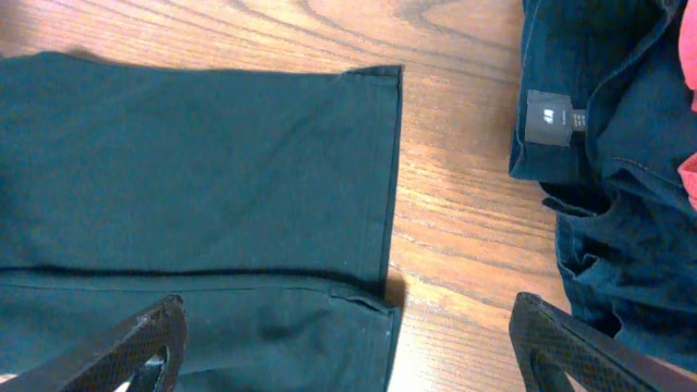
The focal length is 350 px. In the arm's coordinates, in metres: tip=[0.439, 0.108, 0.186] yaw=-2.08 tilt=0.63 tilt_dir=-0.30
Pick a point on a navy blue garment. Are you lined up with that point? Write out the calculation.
Navy blue garment: pixel (601, 59)
Where the gripper would land, going straight down: (384, 282)
Offset right in the image ≈ 0.158 m
Offset up in the image ≈ 0.157 m
Image right, in the arm's axes = (cos(yaw), sin(yaw)) = (cos(-2.08), sin(-2.08)) = (-0.487, -0.873)
Image up, in the arm's axes = (-sin(yaw), cos(yaw)) = (0.873, -0.487)
Move = offset right × image right + offset up × image up = 0.158 × (-0.487, -0.873) + 0.157 × (0.873, -0.487) = (0.060, -0.214) m
Target = tip + move = (0.439, 0.108) + (0.060, -0.214) = (0.499, -0.106) m
Distance to move = √(0.060² + (-0.214)²) = 0.222 m
Lined up (within 0.02 m)? 0.222 ≥ 0.02, so no
